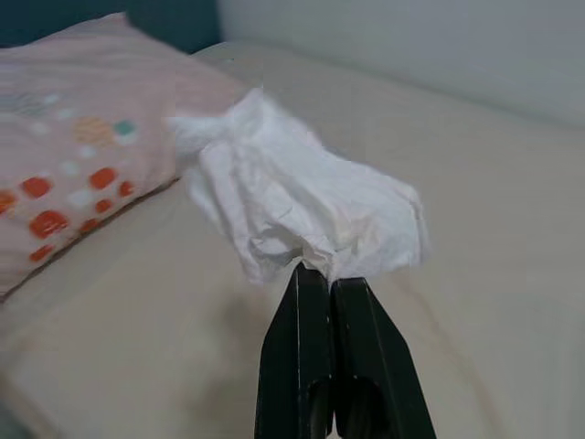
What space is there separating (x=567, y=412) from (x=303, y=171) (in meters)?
0.41

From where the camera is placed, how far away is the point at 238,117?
128 mm

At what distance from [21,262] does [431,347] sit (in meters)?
0.49

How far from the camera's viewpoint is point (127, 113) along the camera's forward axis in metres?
0.56

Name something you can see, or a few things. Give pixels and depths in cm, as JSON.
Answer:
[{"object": "crumpled white tissue", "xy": [302, 206], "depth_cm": 10.9}]

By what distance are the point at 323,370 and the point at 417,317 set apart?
39.2 cm

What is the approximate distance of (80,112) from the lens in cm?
53.2

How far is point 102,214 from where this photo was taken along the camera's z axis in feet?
1.70

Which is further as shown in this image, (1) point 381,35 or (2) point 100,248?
(1) point 381,35

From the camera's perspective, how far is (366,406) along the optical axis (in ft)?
0.23

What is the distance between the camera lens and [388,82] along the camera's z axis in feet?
2.73

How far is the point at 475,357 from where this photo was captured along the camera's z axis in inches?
15.42

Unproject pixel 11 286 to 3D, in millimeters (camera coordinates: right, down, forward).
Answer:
(-350, 87, 459)

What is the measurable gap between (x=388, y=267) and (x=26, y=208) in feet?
1.63

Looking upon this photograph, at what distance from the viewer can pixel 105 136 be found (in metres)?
0.53

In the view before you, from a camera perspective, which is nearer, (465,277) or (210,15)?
(465,277)

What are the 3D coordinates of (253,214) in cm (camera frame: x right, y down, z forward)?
(-1.2, 0.0, 11.3)

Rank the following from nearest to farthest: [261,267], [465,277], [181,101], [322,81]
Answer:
[261,267]
[465,277]
[181,101]
[322,81]
